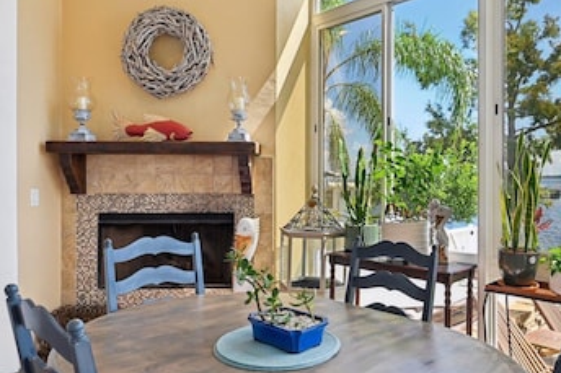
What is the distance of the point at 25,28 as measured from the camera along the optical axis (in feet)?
11.4

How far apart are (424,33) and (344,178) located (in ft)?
3.57

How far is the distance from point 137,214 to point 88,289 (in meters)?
0.65

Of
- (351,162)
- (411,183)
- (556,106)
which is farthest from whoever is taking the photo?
(351,162)

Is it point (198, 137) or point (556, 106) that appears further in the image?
point (198, 137)

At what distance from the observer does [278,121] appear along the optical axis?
151 inches

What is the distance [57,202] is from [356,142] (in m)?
2.24

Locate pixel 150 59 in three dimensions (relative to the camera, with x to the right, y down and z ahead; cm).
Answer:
(-95, -95, 385)

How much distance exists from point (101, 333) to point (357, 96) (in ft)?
8.64

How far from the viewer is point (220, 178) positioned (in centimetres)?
385

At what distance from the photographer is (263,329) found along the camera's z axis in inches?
56.1

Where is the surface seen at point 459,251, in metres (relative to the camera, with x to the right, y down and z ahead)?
(1.09, 0.39, 2.96)

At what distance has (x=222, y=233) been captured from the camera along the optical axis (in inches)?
155

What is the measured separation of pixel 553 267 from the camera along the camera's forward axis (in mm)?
2281

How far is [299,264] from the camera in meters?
3.97

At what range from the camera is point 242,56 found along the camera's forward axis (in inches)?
151

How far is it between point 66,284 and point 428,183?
274 centimetres

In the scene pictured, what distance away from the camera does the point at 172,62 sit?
3904 millimetres

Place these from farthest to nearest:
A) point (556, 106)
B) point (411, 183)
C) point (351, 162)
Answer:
point (351, 162) → point (411, 183) → point (556, 106)

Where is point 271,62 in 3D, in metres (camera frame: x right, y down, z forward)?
(-0.05, -0.94, 3.83)

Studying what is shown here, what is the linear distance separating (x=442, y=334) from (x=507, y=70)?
1813 mm

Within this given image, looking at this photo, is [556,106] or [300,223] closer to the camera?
[556,106]

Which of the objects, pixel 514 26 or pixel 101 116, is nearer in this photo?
pixel 514 26
